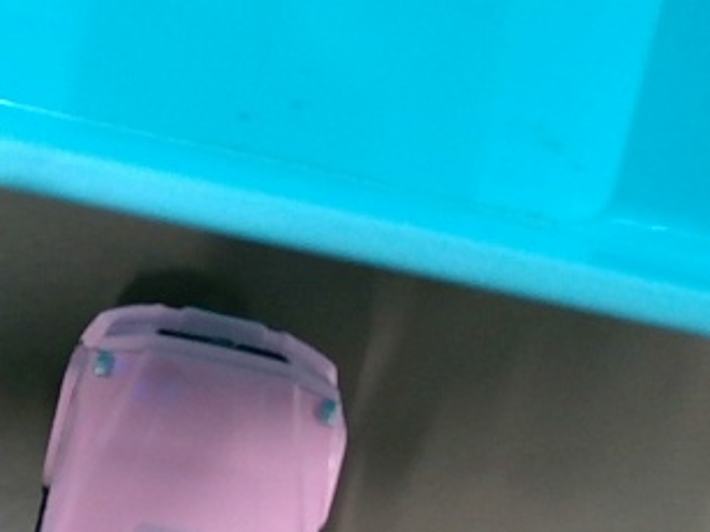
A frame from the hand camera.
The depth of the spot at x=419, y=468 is nineteen centimetres.
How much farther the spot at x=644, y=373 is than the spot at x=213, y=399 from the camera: five centimetres.
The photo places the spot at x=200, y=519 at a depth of fourteen centimetres.
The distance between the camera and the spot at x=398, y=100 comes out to eighteen centimetres.
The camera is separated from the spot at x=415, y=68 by eighteen centimetres.
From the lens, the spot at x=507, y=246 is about ten centimetres away.
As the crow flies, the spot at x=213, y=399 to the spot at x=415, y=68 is eight centimetres.
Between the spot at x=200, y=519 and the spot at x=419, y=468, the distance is six centimetres.
